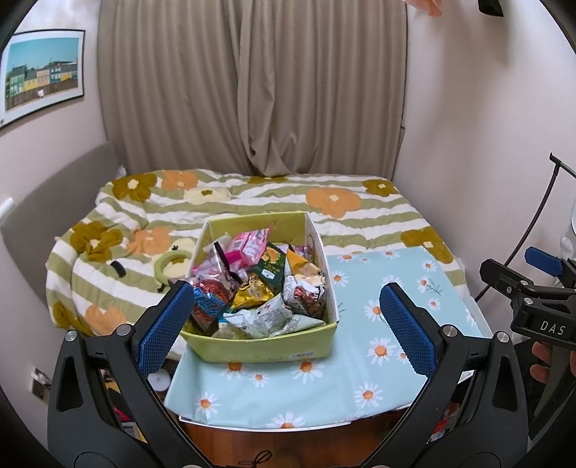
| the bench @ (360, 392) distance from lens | 29.9 cm. |
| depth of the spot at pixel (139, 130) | 108.7 cm. |
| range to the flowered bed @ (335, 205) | 116.7 cm. |
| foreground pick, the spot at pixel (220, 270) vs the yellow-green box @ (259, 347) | The yellow-green box @ (259, 347). |
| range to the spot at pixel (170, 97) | 100.8 cm. |
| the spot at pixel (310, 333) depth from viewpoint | 31.1 cm. |
